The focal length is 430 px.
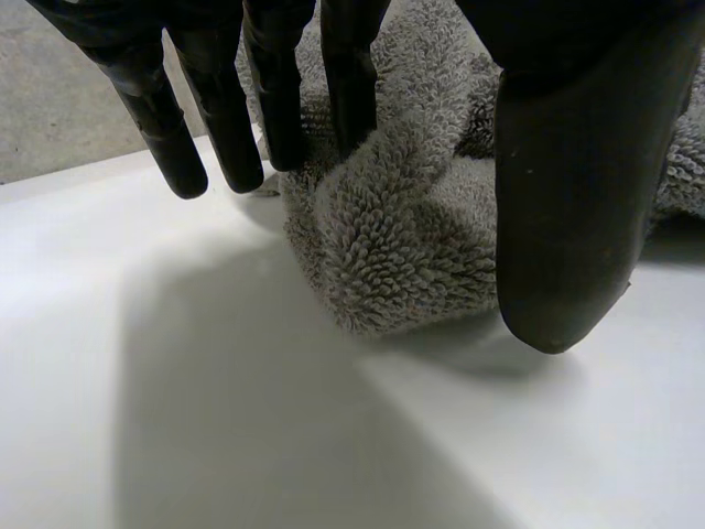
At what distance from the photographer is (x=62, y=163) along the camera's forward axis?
0.50 metres

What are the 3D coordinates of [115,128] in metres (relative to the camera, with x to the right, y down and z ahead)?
(-0.288, -0.169, 0.518)

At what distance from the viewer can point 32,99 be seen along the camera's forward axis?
0.47m

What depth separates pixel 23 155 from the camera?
0.48 m

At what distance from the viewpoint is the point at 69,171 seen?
1.630ft

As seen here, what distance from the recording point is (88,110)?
19.63 inches

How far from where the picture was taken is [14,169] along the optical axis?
1.587ft

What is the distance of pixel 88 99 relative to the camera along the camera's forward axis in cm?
49.5

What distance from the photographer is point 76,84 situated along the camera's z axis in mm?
485

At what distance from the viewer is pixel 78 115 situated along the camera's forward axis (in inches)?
19.50
